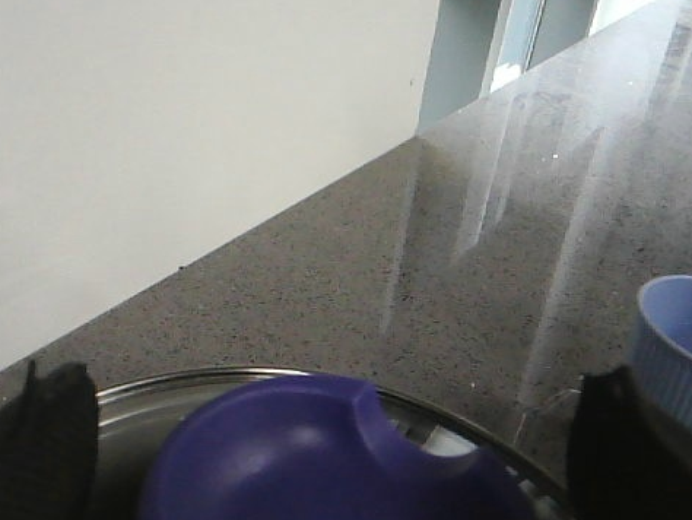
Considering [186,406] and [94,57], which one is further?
[94,57]

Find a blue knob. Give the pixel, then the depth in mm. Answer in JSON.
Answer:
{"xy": [342, 491], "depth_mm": 127}

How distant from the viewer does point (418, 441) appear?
199 mm

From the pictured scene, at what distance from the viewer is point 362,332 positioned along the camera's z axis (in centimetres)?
47.5

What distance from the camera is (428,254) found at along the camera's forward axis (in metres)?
0.567

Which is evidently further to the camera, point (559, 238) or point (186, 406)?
point (559, 238)

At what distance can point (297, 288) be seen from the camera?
0.504m

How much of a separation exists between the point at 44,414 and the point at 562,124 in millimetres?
849

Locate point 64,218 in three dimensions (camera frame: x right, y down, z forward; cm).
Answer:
(-15.5, -2.3, 39.7)

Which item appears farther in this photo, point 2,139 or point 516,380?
point 516,380

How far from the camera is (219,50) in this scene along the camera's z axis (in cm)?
45.4

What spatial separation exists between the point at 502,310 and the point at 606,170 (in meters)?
0.320

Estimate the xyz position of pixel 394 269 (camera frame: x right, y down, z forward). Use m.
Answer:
(0.037, 0.007, 0.542)

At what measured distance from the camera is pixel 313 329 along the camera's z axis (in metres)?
0.470

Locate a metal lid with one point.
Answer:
(209, 389)

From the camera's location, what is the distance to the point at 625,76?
1.098 m

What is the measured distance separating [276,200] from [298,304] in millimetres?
131

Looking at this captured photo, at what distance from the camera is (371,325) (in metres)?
0.483

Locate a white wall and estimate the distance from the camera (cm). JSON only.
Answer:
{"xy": [136, 113], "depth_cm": 41.2}
